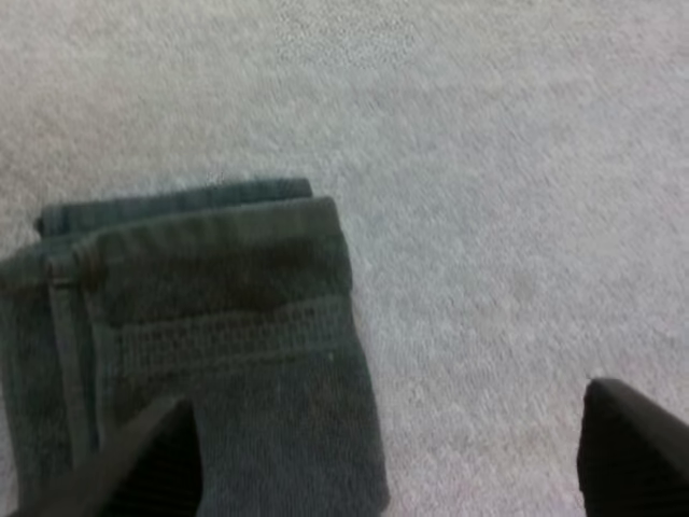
the spot at pixel (520, 264)-the folded towel @ (215, 345) closer to camera: the folded towel @ (215, 345)
real distance the spot at pixel (601, 171) to the folded towel @ (215, 345): 22.8 centimeters
the spot at pixel (446, 151) observed depth: 35.7 centimeters
camera-to-spot at pixel (601, 171) distance: 36.5 centimeters
the spot at pixel (368, 358) observed depth: 33.7 centimeters
distance camera to the spot at pixel (85, 112): 33.9 centimeters
depth of the spot at pixel (152, 87): 34.4 centimeters
line length the spot at pixel (85, 112) to the spot at pixel (520, 264): 24.0 centimeters
